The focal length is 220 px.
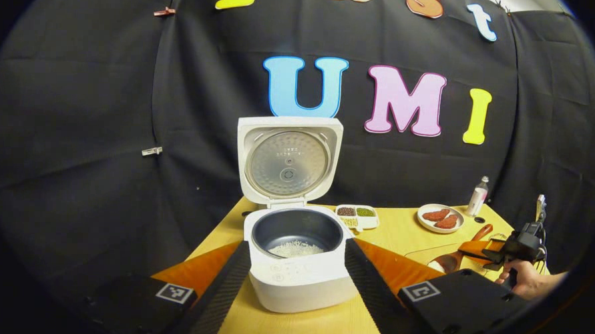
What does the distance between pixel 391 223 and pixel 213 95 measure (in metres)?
0.902

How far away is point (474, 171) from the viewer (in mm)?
782

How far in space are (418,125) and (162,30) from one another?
1241 mm

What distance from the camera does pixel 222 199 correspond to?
3.186 feet

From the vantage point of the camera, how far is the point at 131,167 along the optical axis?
67.3 centimetres

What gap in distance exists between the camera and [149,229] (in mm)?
771

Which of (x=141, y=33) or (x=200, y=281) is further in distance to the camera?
(x=141, y=33)

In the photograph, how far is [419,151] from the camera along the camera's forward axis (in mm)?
795

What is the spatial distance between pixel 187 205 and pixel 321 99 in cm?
83.0

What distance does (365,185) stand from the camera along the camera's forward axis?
887mm

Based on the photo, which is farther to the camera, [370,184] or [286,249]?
[370,184]

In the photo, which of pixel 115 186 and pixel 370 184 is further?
pixel 370 184

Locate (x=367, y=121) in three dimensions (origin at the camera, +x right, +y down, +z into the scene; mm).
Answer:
(278, -198, 792)

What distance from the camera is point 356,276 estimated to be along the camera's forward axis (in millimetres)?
120

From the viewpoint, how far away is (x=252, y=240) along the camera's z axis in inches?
16.66

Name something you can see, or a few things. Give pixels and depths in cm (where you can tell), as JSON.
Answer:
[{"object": "white rice cooker", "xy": [298, 275], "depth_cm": 29.5}, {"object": "seasoning tray", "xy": [358, 215], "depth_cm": 75.4}, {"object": "wooden spoon", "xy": [451, 261]}, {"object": "little rice", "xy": [296, 248], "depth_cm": 52.1}]

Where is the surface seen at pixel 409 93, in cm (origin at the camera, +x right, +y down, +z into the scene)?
(45.1, -32.1, 72.4)

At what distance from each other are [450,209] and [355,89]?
0.695 m
